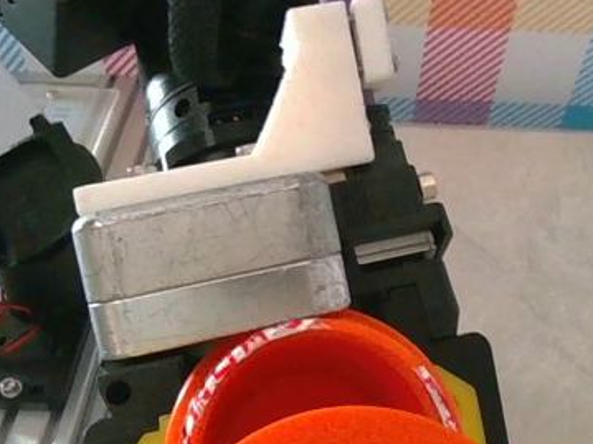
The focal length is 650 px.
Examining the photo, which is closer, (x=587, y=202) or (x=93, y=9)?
(x=93, y=9)

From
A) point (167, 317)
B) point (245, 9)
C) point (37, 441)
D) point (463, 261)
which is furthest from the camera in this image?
point (463, 261)

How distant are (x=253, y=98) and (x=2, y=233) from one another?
270 mm

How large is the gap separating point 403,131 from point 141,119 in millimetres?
270

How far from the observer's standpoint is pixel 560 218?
0.575 meters

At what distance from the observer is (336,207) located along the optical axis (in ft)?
0.362

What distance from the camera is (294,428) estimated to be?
0.075 meters

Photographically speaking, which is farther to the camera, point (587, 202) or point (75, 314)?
point (587, 202)

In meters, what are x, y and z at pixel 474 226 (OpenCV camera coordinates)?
(0.158, 0.005, 0.567)

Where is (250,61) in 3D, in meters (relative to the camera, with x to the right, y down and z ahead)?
(-0.013, -0.047, 0.194)

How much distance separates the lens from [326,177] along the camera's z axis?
0.370 ft

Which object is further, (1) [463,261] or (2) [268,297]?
(1) [463,261]

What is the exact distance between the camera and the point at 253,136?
191 millimetres

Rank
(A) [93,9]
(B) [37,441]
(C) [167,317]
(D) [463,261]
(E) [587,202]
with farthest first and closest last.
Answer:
(E) [587,202], (D) [463,261], (B) [37,441], (A) [93,9], (C) [167,317]

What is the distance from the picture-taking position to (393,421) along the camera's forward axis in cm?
7.4

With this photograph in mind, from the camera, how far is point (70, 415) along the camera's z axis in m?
0.433

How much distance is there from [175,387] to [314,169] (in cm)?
7.4

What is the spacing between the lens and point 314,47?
0.112 meters

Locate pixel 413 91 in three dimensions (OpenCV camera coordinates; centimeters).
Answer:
(13.3, -14.6, 73.3)

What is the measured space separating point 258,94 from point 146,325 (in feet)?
0.370

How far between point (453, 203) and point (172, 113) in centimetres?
42.9

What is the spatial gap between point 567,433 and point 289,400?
1.262 feet

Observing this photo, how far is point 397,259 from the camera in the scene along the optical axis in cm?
16.7
